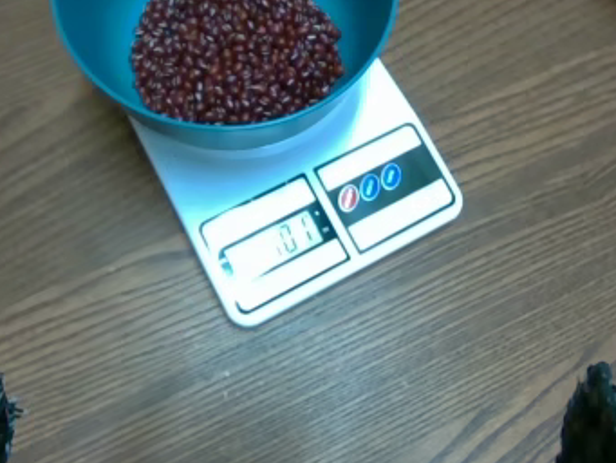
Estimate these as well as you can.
Operator: Give the straight-line distance between the bowl at (78,17) and the tool tip.
A: 53.2 centimeters
B: 25.3 centimeters
Robot: B
Operator: Estimate the straight-line distance from the gripper tips to the scale at (331,216).
A: 110.1 centimeters
B: 24.0 centimeters
C: 39.9 centimeters
D: 66.3 centimeters
Robot: B
